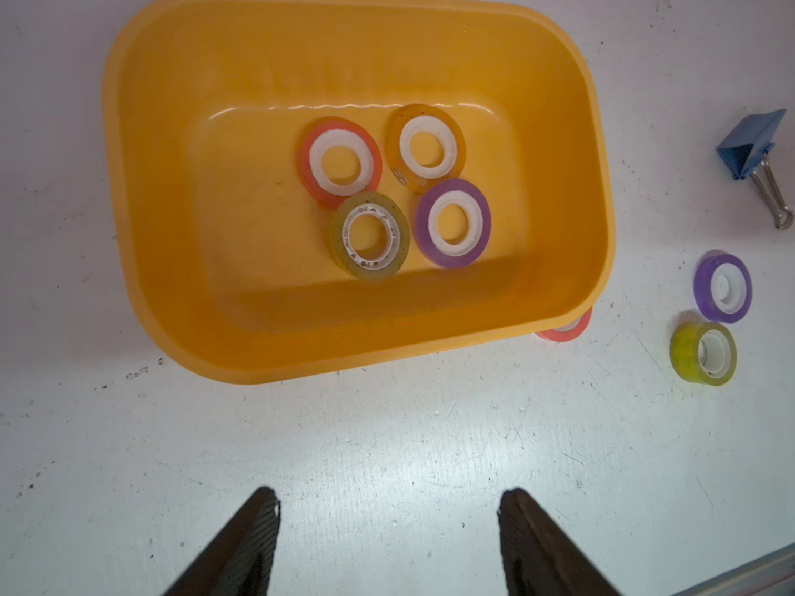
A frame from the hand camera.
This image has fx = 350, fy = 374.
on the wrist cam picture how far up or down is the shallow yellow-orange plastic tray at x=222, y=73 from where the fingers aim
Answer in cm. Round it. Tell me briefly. Should be 11 cm up.
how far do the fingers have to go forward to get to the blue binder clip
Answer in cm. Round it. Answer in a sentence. I'd say 26 cm.
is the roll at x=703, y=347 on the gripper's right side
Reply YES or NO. YES
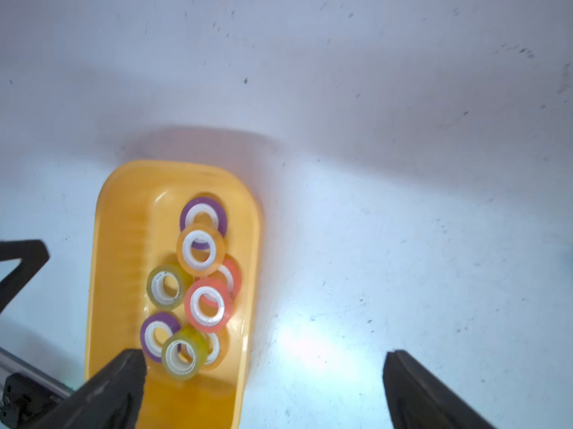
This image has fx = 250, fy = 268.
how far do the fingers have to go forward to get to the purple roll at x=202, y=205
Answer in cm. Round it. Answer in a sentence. I'd say 19 cm.
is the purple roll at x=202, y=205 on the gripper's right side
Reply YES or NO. NO
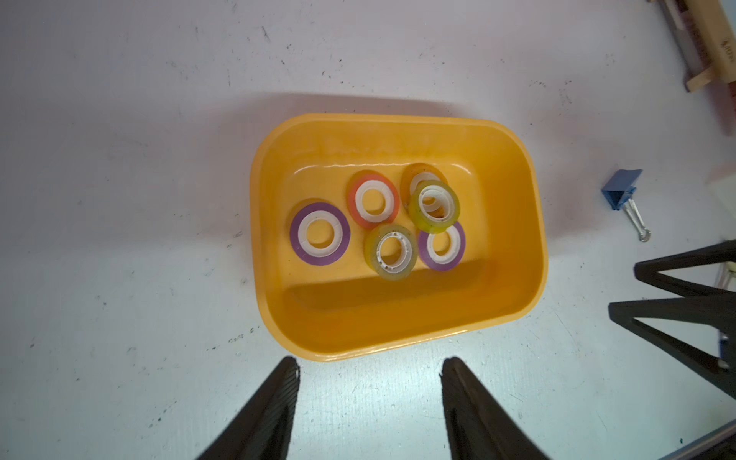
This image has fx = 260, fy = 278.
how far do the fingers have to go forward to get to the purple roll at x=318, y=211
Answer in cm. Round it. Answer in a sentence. I'd say 16 cm.
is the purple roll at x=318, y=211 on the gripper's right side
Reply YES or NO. NO
